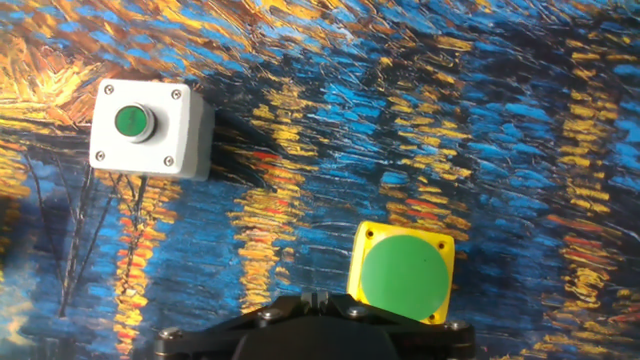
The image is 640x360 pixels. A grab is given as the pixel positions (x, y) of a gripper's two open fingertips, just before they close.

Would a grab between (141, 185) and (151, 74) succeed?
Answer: Yes

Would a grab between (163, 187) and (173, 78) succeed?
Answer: Yes

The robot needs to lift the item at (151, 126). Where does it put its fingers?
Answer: [[142, 183], [154, 77]]

